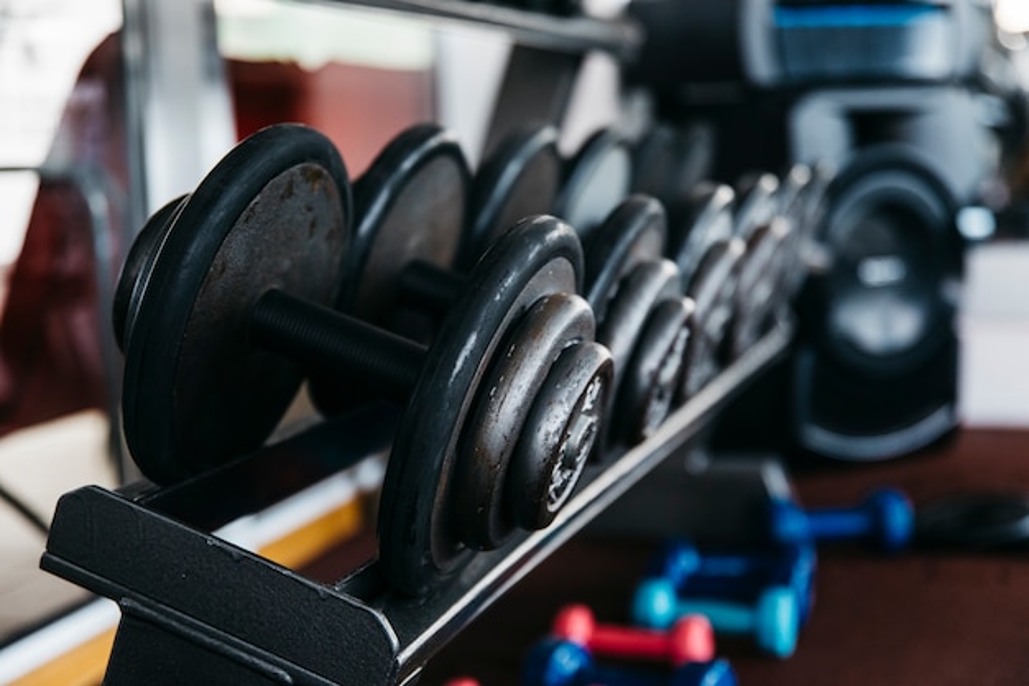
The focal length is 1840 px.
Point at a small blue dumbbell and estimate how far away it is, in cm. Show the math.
Pixel: (725, 614)
Opposite edges: (633, 599), (799, 625)
Size in the image = √((799 - 633)² + (625 - 599)²) = 168 px
Actual size ≈ 17.0 cm
Depth = focal length × actual size / size in the image = 1840 × 17.0 / 168 = 186.2 cm
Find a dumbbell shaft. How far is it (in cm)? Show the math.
Pixel: (337, 344)
Opposite edges: (252, 311), (418, 375)
Size in the image = √((418 - 252)² + (375 - 311)²) = 178 px
Actual size ≈ 11.3 cm
Depth = focal length × actual size / size in the image = 1840 × 11.3 / 178 = 116.8 cm
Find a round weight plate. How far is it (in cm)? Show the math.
Pixel: (457, 390)
Opposite edges: (388, 578), (539, 216)
Size in the image = √((539 - 388)² + (578 - 216)²) = 392 px
Actual size ≈ 22.2 cm
Depth = focal length × actual size / size in the image = 1840 × 22.2 / 392 = 104.2 cm
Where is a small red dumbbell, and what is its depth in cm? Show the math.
Pixel: (638, 639)
Opposite edges: (551, 627), (714, 647)
Size in the image = √((714 - 551)² + (647 - 627)²) = 164 px
Actual size ≈ 15.6 cm
Depth = focal length × actual size / size in the image = 1840 × 15.6 / 164 = 175.0 cm
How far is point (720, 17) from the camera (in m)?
2.427
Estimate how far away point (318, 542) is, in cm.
220.8
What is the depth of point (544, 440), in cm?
107.4
